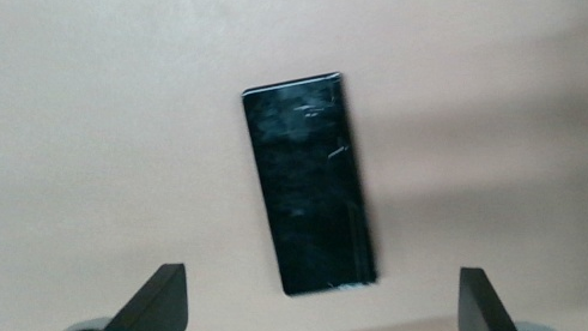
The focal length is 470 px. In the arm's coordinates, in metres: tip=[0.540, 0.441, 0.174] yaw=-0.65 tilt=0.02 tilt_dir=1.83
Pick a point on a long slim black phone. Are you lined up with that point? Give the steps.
Long slim black phone: pixel (297, 119)
Going straight down, the gripper lands at: (343, 166)
Offset right in the picture ~ -0.032 m
Offset up in the picture ~ 0.034 m
Picture right, in the arm's axes = (cos(yaw), sin(yaw)) = (cos(-0.65), sin(-0.65)) = (0.796, -0.605)
Picture up, in the arm's axes = (-sin(yaw), cos(yaw)) = (0.605, 0.796)
Move = offset right * picture right + offset up * picture up = -0.032 * (0.796, -0.605) + 0.034 * (0.605, 0.796) = (-0.005, 0.046) m
Target = tip + move = (0.540, 0.441) + (-0.005, 0.046) = (0.535, 0.487) m
Length of the move = sqrt((-0.005)**2 + 0.046**2) = 0.046 m
Lined up (within 0.02 m)? 0.046 >= 0.02, so no
